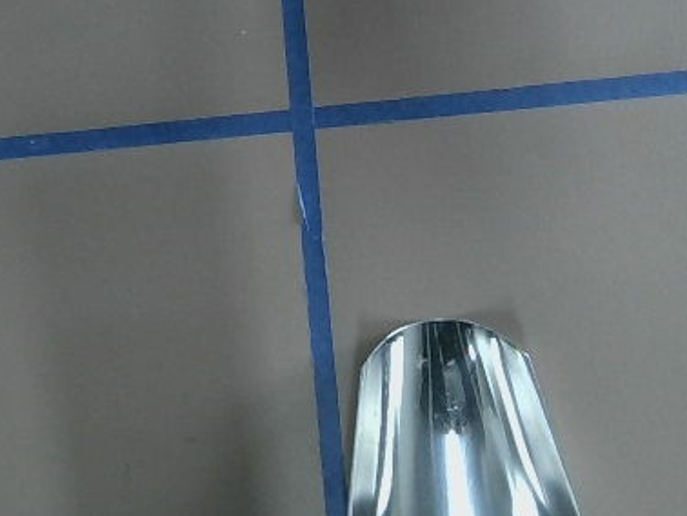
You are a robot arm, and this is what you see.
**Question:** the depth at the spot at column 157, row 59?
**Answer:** 36.9 cm

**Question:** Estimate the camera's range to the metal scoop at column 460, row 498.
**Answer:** 35.9 cm

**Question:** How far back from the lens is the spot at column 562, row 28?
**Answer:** 36.5 cm

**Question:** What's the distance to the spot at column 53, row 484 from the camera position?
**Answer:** 38.6 cm

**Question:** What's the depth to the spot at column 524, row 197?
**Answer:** 37.2 cm

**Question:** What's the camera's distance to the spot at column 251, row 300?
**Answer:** 37.7 cm

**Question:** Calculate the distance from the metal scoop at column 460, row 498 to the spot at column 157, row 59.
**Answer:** 23.0 cm

